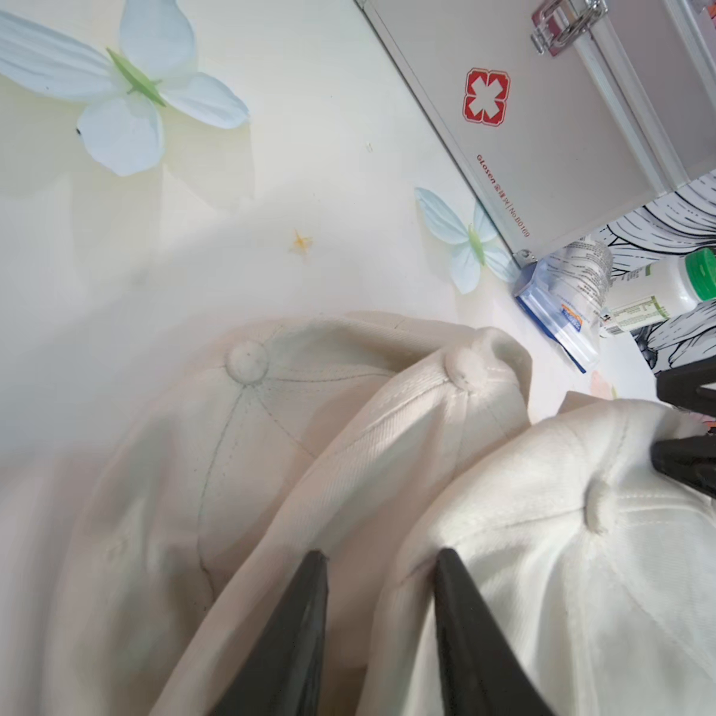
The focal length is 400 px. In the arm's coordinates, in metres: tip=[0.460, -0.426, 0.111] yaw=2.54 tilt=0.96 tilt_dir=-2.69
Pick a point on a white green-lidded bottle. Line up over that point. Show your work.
White green-lidded bottle: at (657, 292)
Where the gripper would land: (385, 573)
Gap right in the image ≈ 0.317 m
Gap up in the image ≈ 0.170 m
Image right, in the arm's axes = (cos(yaw), sin(yaw)) = (cos(2.54), sin(2.54)) = (-0.824, 0.566)
Image up, in the arm's axes = (-sin(yaw), cos(yaw)) = (-0.566, -0.824)
Move = gap right × image right + gap up × image up = 0.317 × (-0.824, 0.566) + 0.170 × (-0.566, -0.824) = (-0.357, 0.039) m
New position = tip + move = (0.460, -0.426) + (-0.357, 0.039) = (0.103, -0.387) m
Length of the move = √((-0.357)² + 0.039²) = 0.359 m
Lined up to begin with (within 0.02 m)? 0.359 ≥ 0.02, so no
